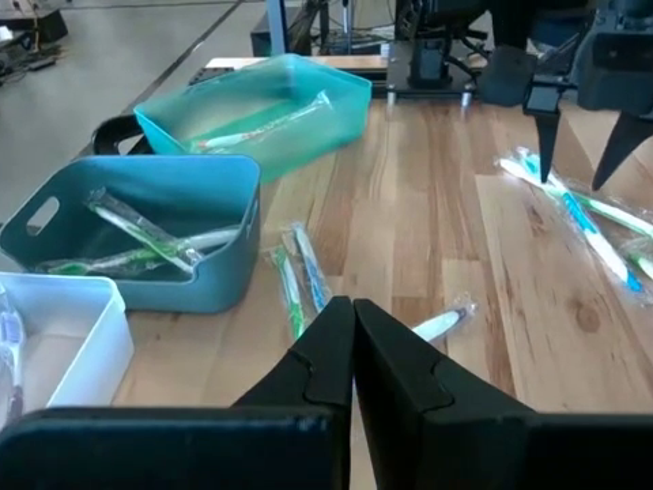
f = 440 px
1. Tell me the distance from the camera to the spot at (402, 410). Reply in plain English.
It's roughly 6.6 centimeters from the lens.
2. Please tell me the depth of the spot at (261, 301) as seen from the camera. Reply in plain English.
Looks like 38.2 centimeters.
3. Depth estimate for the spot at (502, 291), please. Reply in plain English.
I'd estimate 37.9 centimeters.
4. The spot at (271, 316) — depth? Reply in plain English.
I'd say 37.0 centimeters.
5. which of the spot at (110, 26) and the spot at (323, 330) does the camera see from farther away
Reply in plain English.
Looks like the spot at (110, 26).
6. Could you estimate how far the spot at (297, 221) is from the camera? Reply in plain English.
I'd say 46.5 centimeters.
